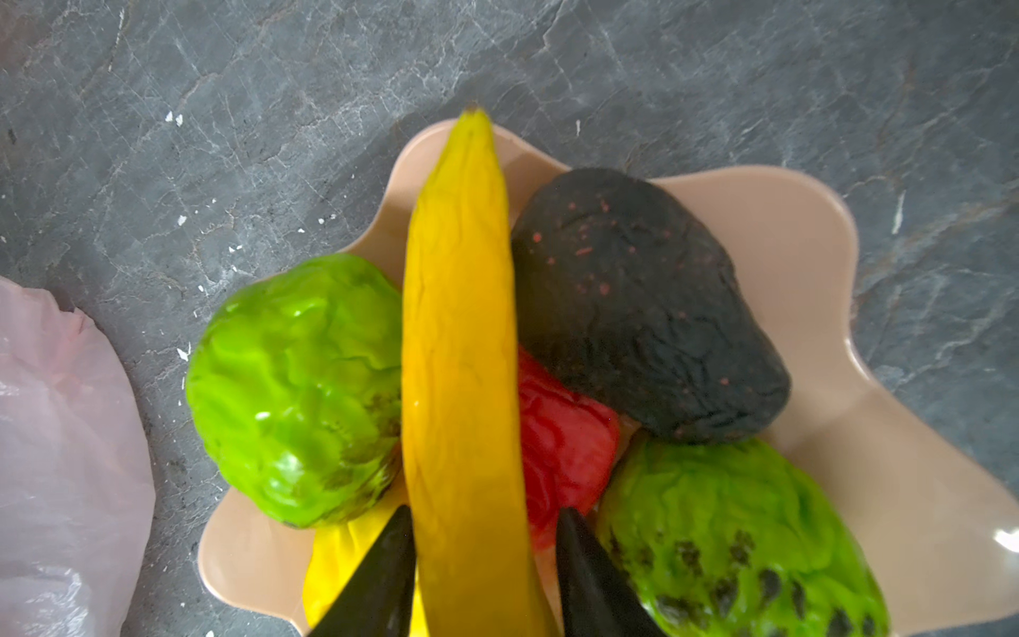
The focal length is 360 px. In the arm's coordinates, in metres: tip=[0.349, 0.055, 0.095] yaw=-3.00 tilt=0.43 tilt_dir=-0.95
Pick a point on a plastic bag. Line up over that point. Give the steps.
Plastic bag: pixel (76, 472)
Where the gripper would land: (493, 522)
Gap right in the image ≈ -0.235 m
Gap up in the image ≈ -0.033 m, after correcting for the viewing angle (in raw pixels, the point is above the landing spot)
Image right, in the arm's axes = (cos(yaw), sin(yaw)) = (cos(-3.00), sin(-3.00)) = (-0.990, -0.141)
Image up, in the arm's axes = (-sin(yaw), cos(yaw)) = (0.141, -0.990)
Move = gap right × image right + gap up × image up = -0.235 × (-0.990, -0.141) + (-0.033) × (0.141, -0.990) = (0.228, 0.066) m
Target = tip + move = (0.349, 0.055) + (0.228, 0.066) = (0.577, 0.121) m
Distance to move = √(0.228² + 0.066²) = 0.237 m
Lined up before moving (within 0.02 m)? 0.237 ≥ 0.02, so no
